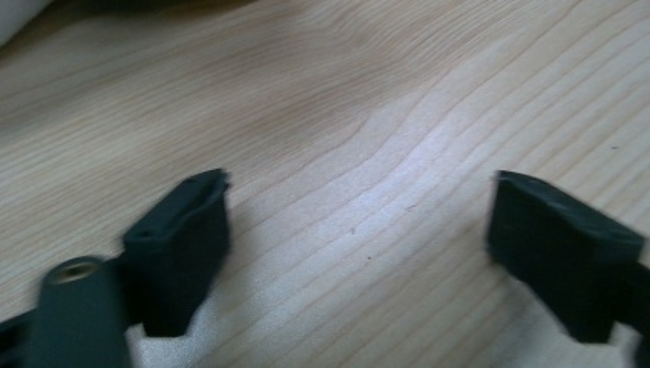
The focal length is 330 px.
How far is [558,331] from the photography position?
0.294 feet

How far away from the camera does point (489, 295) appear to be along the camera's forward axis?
94mm

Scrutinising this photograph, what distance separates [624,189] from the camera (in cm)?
10.8

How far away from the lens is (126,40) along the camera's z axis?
0.140 meters

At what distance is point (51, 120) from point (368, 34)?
0.417ft

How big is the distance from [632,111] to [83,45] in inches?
8.57

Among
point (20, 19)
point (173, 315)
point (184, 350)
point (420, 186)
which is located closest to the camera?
point (173, 315)

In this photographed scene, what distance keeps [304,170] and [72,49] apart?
11.4 cm

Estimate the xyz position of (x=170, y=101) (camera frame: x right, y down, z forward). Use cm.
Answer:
(-5.8, -3.1, 12.5)

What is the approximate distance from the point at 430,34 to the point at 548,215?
0.327 feet

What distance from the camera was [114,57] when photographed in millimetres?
135

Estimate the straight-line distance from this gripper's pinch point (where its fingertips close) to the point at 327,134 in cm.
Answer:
2.7

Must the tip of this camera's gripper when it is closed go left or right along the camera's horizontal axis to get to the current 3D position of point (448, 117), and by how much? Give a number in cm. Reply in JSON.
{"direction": "right", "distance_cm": 3.5}

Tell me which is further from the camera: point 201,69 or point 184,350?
point 201,69

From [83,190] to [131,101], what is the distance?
1.48 inches

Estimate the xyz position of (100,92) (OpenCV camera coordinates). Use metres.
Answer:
(-0.087, -0.035, 0.127)

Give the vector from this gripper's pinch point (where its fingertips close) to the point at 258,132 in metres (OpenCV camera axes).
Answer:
(-0.033, -0.026, 0.005)

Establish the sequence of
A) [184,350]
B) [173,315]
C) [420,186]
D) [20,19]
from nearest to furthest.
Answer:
1. [173,315]
2. [184,350]
3. [420,186]
4. [20,19]

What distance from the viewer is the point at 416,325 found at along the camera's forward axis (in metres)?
0.091

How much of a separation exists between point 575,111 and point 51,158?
0.619 ft

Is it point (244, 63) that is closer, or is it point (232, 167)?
point (232, 167)

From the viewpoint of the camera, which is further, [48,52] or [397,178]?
[48,52]

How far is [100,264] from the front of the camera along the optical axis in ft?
0.199

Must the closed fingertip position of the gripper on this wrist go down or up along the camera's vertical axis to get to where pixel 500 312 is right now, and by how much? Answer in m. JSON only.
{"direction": "down", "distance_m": 0.028}

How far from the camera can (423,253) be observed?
99 mm

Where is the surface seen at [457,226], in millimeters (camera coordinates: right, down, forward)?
(41, 13, 103)

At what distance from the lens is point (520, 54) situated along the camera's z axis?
0.135 m
